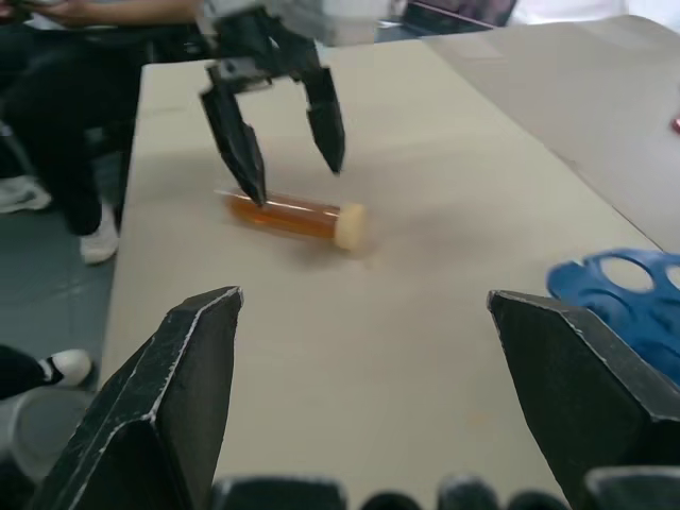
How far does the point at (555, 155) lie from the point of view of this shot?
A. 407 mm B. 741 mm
A.
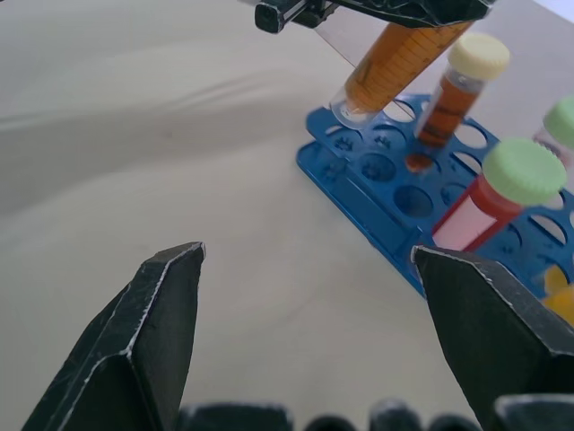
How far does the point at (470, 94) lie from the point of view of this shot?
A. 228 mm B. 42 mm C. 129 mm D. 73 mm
A.
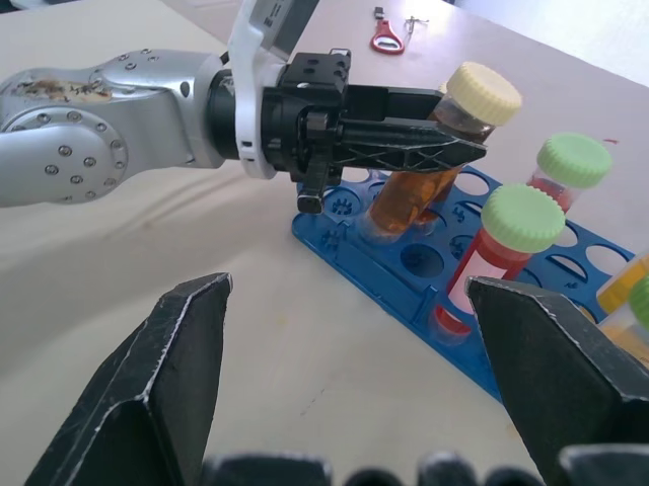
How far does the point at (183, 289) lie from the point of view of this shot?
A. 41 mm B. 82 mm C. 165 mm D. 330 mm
B.
